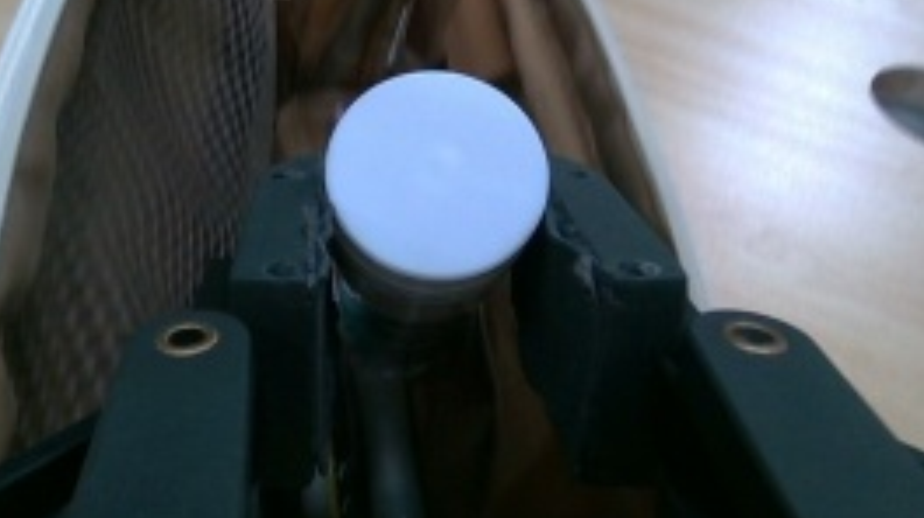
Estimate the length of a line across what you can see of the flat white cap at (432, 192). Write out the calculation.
True size ≈ 2.5 cm
Edge pixels: (335, 217), (546, 164)
Size in the image = √((546 - 335)² + (217 - 164)²) = 218 px
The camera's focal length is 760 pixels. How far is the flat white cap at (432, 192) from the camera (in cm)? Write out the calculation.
Depth = focal length × true size / size in the image = 760 × 2.5 / 218 = 8.7 cm
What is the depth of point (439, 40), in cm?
18.2
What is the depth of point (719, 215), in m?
0.243
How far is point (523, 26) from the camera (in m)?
0.141
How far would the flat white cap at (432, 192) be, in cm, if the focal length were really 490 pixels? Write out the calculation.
Depth = focal length × true size / size in the image = 490 × 2.5 / 218 = 5.6 cm
